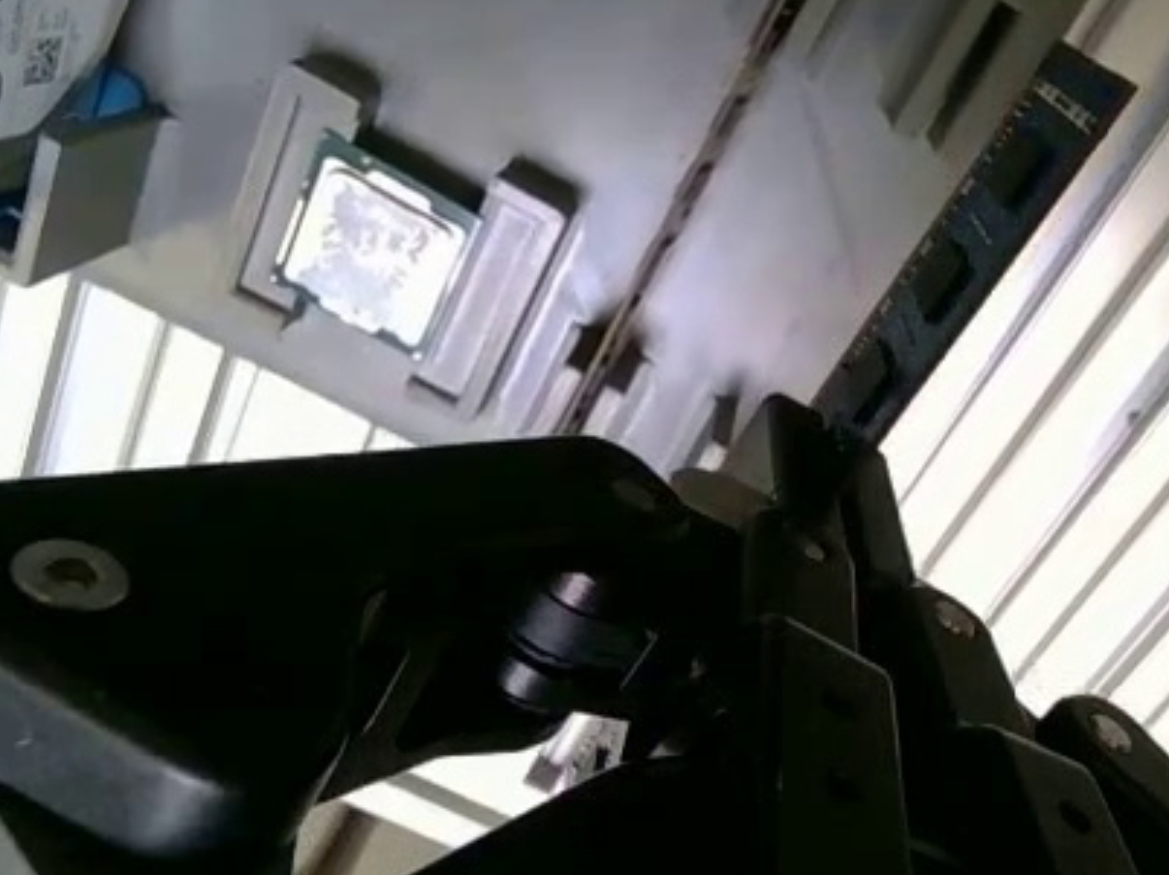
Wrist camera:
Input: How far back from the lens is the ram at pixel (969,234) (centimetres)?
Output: 14.0 centimetres
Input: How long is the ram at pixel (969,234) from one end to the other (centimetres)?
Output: 5.3 centimetres
